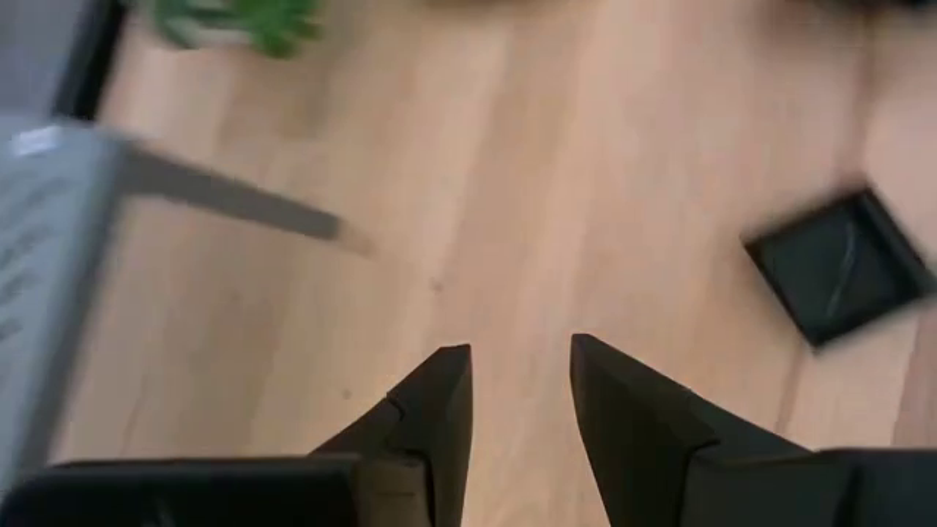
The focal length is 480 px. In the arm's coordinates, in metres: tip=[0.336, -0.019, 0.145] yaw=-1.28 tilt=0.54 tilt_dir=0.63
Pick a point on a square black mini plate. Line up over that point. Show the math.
Square black mini plate: at (838, 258)
Going straight down, the gripper lands at: (547, 345)
Gap right in the image ≈ 0.143 m
Gap up in the image ≈ 0.041 m
Image right, in the arm's axes = (cos(yaw), sin(yaw)) = (cos(-1.28), sin(-1.28)) = (0.287, -0.958)
Image up, in the arm's axes = (-sin(yaw), cos(yaw)) = (0.958, 0.287)
Move = gap right × image right + gap up × image up = 0.143 × (0.287, -0.958) + 0.041 × (0.958, 0.287) = (0.080, -0.125) m
Target = tip + move = (0.336, -0.019) + (0.080, -0.125) = (0.416, -0.144) m
Distance to move = √(0.080² + (-0.125)²) = 0.148 m
Lined up before the move (within 0.02 m)? 0.148 ≥ 0.02, so no
